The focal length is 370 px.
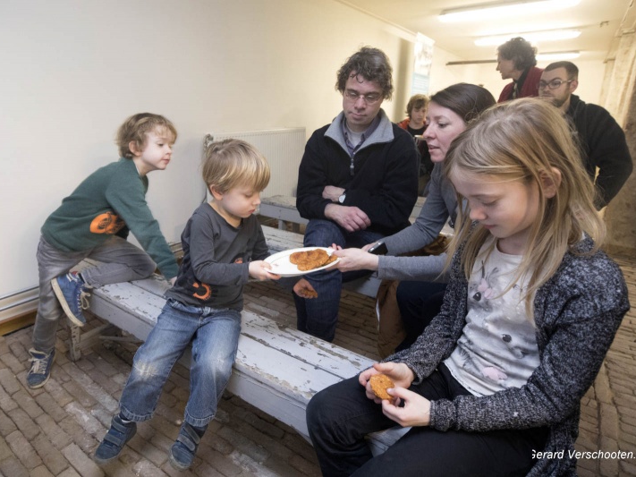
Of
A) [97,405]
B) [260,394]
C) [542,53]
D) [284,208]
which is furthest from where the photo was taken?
[542,53]

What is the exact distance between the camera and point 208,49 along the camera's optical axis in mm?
3516

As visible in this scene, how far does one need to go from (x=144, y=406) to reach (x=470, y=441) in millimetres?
1216

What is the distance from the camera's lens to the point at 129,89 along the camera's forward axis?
295 centimetres

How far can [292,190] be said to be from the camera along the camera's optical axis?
5031 millimetres

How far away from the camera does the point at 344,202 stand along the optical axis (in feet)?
7.36

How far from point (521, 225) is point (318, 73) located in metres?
4.70

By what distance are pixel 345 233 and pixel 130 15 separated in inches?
93.6

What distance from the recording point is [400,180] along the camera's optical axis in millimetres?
2196

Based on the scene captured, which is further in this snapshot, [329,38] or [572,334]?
[329,38]

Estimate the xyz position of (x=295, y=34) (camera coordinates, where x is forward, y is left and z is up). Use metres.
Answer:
(4.52, 0.27, 2.47)

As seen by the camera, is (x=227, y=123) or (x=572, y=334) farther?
(x=227, y=123)

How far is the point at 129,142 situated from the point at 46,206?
1.07 m

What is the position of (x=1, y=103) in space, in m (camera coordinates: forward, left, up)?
(2.27, 1.92, 0.82)

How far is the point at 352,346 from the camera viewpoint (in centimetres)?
248

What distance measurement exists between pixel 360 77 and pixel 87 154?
2.07 meters

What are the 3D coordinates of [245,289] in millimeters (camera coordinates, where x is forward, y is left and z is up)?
(3202, 621, -436)

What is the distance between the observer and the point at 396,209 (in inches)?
86.1

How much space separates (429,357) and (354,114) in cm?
148

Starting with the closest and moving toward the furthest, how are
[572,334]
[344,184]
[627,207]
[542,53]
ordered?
[572,334], [344,184], [627,207], [542,53]

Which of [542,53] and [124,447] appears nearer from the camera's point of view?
[124,447]

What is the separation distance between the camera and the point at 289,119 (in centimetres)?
480

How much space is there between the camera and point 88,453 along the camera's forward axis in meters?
1.62
